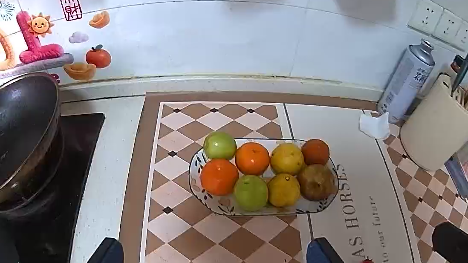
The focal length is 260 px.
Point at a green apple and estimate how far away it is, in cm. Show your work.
Location: (220, 146)
Endpoints: (203, 145), (236, 145)
Apparent span = 236 - 203 = 33 px
True span ~ 5.7 cm
Depth = focal length * true span / apparent span = 260 * 5.7 / 33 = 44.9 cm
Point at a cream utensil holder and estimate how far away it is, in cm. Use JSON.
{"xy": [437, 129], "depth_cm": 41.5}
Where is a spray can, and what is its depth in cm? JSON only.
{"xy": [416, 63], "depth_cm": 42.2}
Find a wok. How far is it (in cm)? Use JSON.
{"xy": [2, 144], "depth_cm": 43.3}
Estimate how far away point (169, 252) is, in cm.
40.3
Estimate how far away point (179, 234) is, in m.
0.420
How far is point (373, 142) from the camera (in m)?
0.537
